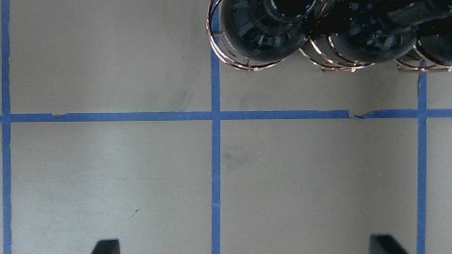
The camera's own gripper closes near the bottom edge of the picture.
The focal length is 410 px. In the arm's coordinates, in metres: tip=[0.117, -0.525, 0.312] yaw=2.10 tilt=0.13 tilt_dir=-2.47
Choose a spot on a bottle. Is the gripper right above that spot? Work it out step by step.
Bottle: at (269, 4)
Spot straight below the gripper: (228, 155)
Offset right in the picture ~ 0.018 m
Offset up in the picture ~ 0.109 m
Picture right, in the arm's axes = (cos(yaw), sin(yaw)) = (cos(2.10), sin(2.10)) = (-0.505, 0.863)
Picture up, in the arm's axes = (-sin(yaw), cos(yaw)) = (-0.863, -0.505)
Move = offset right * picture right + offset up * picture up = 0.018 * (-0.505, 0.863) + 0.109 * (-0.863, -0.505) = (-0.103, -0.040) m
Goal = tip + move = (0.117, -0.525) + (-0.103, -0.040) = (0.014, -0.565) m
Distance to move = sqrt((-0.103)**2 + (-0.040)**2) = 0.110 m
Lined up (within 0.02 m)? 0.110 >= 0.02, so no
